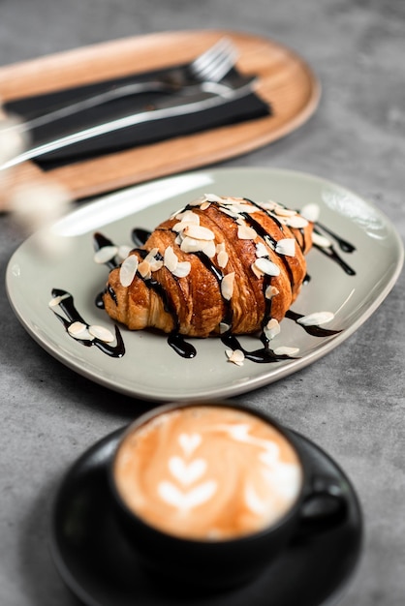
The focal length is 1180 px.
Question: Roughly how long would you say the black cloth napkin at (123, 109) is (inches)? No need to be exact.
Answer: Roughly 8in.

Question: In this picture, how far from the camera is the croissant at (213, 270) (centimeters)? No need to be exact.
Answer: Roughly 67cm.

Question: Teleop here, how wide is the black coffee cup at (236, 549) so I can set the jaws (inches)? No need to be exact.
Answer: Roughly 4in.

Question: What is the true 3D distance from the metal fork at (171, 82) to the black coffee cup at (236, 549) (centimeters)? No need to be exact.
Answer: Roughly 53cm.

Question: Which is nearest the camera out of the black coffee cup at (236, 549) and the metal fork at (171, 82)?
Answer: The black coffee cup.

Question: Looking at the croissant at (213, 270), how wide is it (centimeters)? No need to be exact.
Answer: Roughly 8cm.

